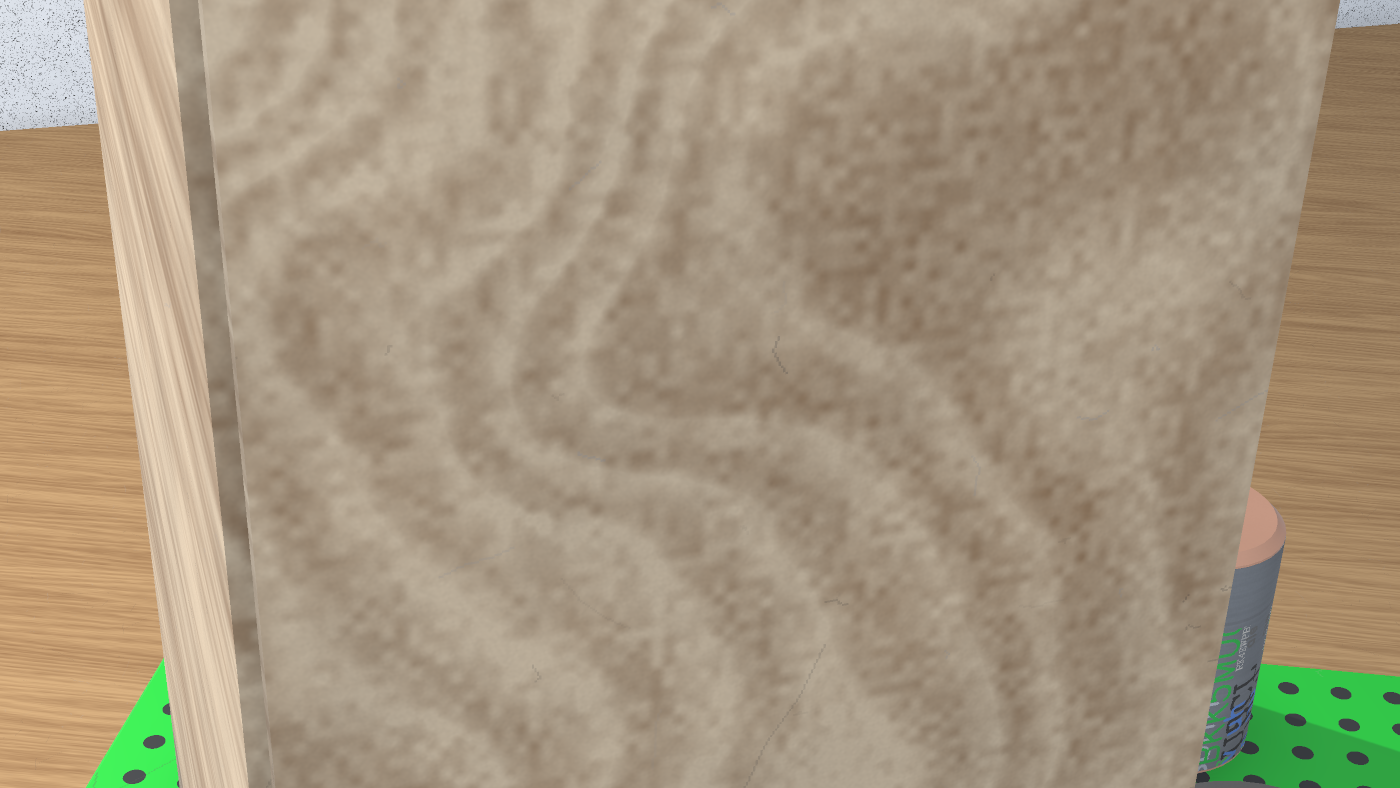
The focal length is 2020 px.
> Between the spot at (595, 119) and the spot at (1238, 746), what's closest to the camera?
spot at (595, 119)
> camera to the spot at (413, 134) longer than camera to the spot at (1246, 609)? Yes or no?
No.
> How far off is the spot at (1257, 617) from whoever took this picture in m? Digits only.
0.809
